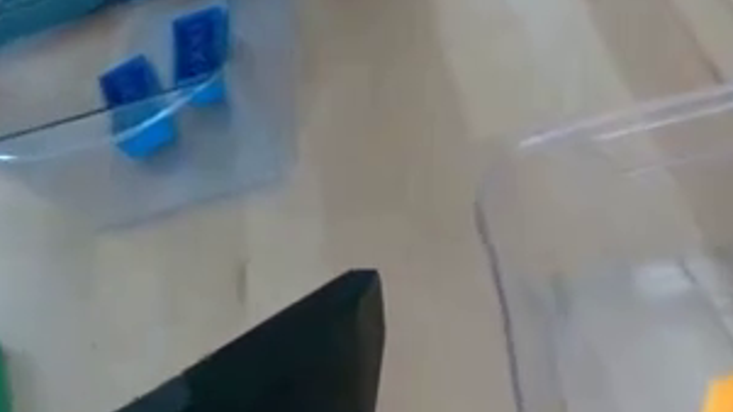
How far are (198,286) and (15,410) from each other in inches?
4.32

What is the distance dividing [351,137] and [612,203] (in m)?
0.17

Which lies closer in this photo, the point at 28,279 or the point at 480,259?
the point at 480,259

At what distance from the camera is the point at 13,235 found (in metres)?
0.54

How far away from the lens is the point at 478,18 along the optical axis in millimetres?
504

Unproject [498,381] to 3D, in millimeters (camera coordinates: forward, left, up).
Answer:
(367, -62, -82)

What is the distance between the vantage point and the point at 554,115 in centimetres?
44.1

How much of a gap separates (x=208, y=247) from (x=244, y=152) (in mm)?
66

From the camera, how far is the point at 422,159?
0.46 meters

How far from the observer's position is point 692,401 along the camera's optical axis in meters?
0.33

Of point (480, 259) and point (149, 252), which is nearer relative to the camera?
point (480, 259)

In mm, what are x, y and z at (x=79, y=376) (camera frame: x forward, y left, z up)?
(458, 148, -89)

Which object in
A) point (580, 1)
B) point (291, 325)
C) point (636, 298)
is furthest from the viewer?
point (580, 1)

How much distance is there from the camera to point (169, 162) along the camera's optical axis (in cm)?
52.4

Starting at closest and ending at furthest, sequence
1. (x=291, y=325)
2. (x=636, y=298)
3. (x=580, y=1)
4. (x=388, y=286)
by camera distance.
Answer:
(x=291, y=325)
(x=636, y=298)
(x=388, y=286)
(x=580, y=1)

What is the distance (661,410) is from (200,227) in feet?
0.93

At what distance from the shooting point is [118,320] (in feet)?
1.54

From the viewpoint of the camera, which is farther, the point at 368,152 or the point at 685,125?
the point at 368,152

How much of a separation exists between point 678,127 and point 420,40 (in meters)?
0.18

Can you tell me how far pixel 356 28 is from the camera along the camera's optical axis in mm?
536

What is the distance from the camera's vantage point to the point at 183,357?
0.44 m

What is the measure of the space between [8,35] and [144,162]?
0.20 metres

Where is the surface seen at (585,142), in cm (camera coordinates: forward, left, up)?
(42.2, -12.1, 3.5)
